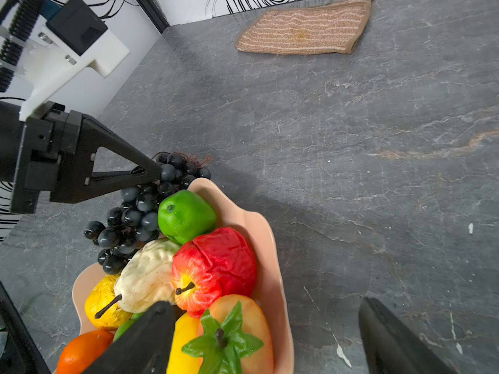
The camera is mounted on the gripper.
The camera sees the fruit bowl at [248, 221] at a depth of 216 millimeters.
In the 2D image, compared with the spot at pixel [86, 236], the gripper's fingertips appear lower.
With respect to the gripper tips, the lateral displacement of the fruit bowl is 13 millimeters left.
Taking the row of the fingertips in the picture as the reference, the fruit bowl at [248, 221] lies above it.
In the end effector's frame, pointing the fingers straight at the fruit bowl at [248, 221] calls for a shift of 13 millimeters left and 44 millimeters down.
